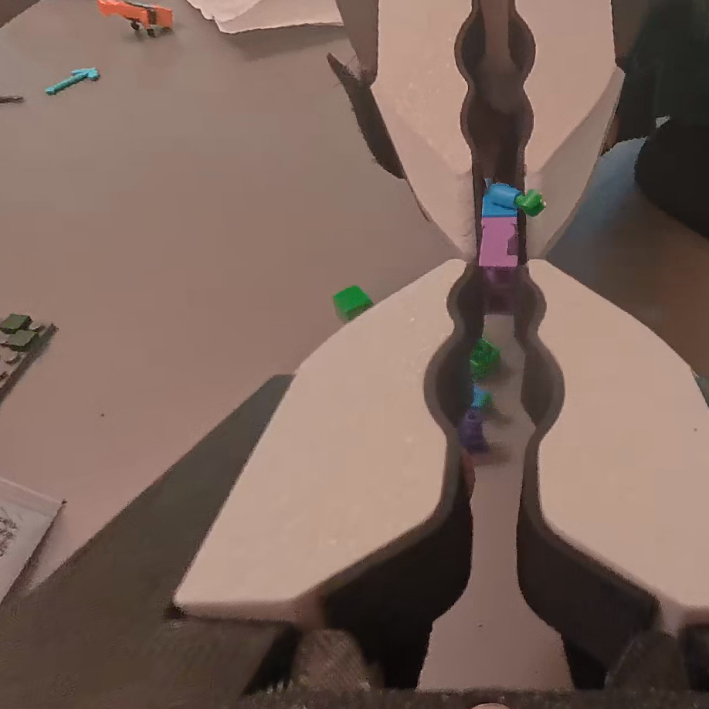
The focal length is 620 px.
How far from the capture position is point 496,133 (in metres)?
0.204

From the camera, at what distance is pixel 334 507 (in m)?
0.077

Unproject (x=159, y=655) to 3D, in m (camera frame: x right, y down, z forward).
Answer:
(-0.017, 0.028, 0.066)

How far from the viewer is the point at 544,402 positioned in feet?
0.306

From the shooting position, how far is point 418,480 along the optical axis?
0.078m

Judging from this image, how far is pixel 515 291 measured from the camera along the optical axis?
0.130m

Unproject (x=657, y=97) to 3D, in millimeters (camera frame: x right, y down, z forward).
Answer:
(155, -132, 284)

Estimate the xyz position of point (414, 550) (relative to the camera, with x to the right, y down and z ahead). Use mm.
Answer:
(8, 21, 70)

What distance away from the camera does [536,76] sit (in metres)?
0.147

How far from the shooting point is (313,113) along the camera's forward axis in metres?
0.384

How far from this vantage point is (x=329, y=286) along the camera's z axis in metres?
0.284

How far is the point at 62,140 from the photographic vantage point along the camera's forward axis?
0.392m
